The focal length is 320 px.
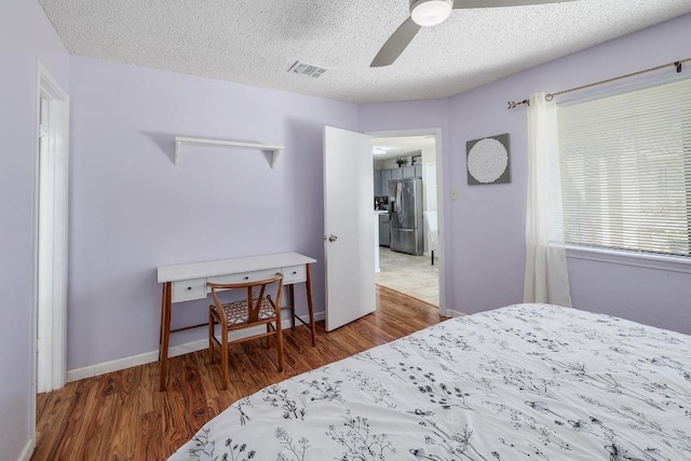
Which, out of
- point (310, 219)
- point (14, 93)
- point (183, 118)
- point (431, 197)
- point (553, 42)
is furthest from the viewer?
point (431, 197)

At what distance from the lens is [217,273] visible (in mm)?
2283

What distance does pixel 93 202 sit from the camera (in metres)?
2.29

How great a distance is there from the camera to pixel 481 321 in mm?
1534

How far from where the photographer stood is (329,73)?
2674 millimetres

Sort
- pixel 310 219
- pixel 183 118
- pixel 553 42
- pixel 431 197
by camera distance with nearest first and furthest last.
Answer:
pixel 553 42 < pixel 183 118 < pixel 310 219 < pixel 431 197

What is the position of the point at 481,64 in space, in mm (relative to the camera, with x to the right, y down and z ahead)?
(1080, -1326, 2543)

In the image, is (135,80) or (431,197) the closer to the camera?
(135,80)

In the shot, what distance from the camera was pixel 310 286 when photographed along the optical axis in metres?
2.75

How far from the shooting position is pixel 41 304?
2.06 meters

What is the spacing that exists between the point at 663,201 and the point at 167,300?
3.27 m

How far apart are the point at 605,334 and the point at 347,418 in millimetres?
1215

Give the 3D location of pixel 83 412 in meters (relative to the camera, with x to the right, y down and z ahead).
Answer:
(-1.55, 1.08, 1.89)

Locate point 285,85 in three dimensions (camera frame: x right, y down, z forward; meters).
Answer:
(-0.55, -1.33, 2.93)

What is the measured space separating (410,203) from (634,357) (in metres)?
6.15

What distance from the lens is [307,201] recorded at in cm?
323

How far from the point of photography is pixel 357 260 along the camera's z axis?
10.9 feet

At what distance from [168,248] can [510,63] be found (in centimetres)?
310

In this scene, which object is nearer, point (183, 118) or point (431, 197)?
point (183, 118)

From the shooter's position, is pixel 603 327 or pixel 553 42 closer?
pixel 603 327

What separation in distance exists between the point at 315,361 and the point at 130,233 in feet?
5.65

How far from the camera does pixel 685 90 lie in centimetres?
192

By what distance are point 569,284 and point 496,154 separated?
4.09 ft
